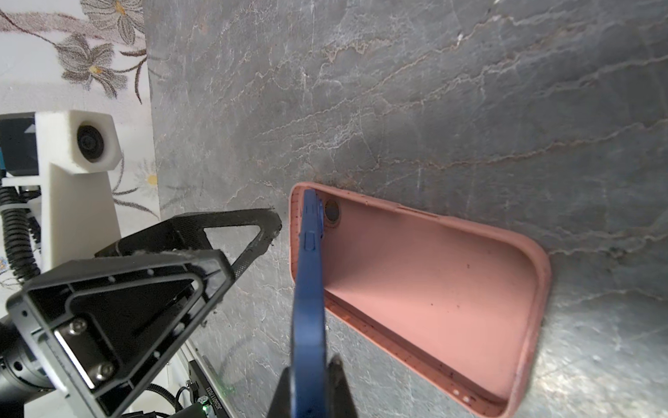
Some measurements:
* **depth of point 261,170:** 25.9 cm.
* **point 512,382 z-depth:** 12.6 cm.
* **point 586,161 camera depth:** 10.5 cm.
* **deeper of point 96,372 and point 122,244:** Point 122,244.
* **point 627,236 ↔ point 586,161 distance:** 2.5 cm.
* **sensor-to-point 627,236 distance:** 9.9 cm.
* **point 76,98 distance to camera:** 49.0 cm.
